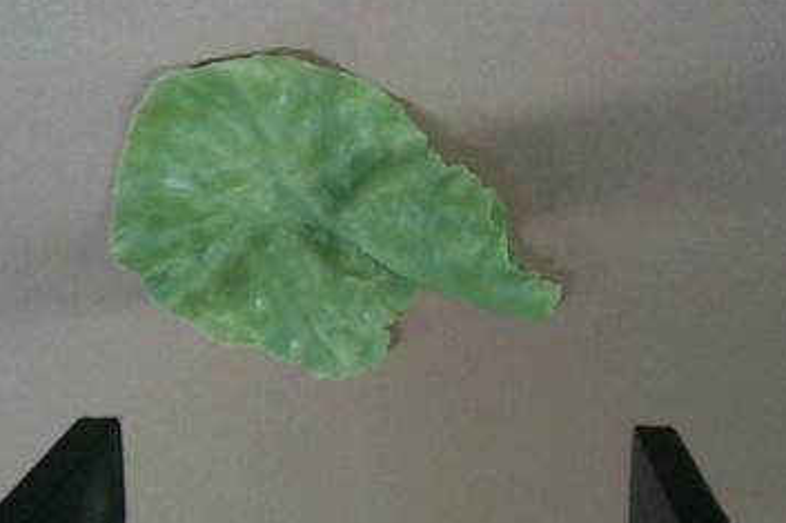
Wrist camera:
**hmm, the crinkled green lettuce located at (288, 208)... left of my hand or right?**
Left, judging by the image.

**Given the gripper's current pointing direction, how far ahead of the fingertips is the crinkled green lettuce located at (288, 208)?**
11.9 centimetres.

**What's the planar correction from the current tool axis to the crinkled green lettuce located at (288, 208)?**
It's 3.7 centimetres left and 3.0 centimetres up in the gripper's frame.

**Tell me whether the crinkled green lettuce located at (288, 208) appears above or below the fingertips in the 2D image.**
In the 2D image, the crinkled green lettuce located at (288, 208) is above the fingertips.

